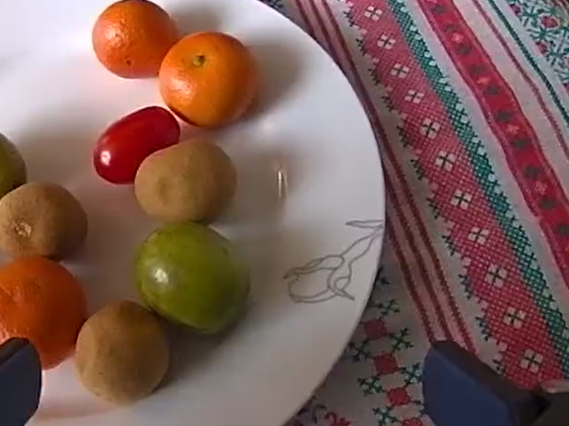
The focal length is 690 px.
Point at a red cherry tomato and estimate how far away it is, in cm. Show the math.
Pixel: (151, 128)
Endpoints: (98, 173), (168, 111)
Apparent span = √((168 - 98)² + (173 - 111)²) = 94 px
Real span ≈ 3.0 cm
Distance = focal length × real span / apparent span = 690 × 3.0 / 94 = 22.0 cm
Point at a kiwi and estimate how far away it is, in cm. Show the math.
Pixel: (187, 182)
Endpoints: (135, 180), (236, 180)
Apparent span = 236 - 135 = 101 px
Real span ≈ 3.0 cm
Distance = focal length × real span / apparent span = 690 × 3.0 / 101 = 20.5 cm
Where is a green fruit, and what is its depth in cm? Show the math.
Pixel: (192, 277)
Endpoints: (140, 248), (245, 304)
Apparent span = √((245 - 140)² + (304 - 248)²) = 119 px
Real span ≈ 3.2 cm
Distance = focal length × real span / apparent span = 690 × 3.2 / 119 = 18.6 cm
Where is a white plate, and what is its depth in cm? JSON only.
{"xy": [13, 66], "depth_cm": 25.6}
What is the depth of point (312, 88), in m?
0.23
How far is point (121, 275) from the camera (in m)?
0.21
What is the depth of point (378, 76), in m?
0.25
